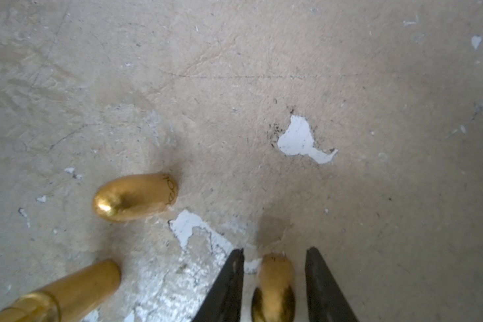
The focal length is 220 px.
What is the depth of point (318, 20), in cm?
13.0
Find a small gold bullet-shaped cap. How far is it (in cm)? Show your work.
Position in the image: (274, 293)
Edge pixels: (253, 293), (294, 293)
Apparent size = 294 − 253 = 41 px
Real size ≈ 1.6 cm
Distance = focal length × real size / apparent size = 220 × 1.6 / 41 = 8.6 cm
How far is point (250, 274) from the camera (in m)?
0.112
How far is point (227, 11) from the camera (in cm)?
13.3
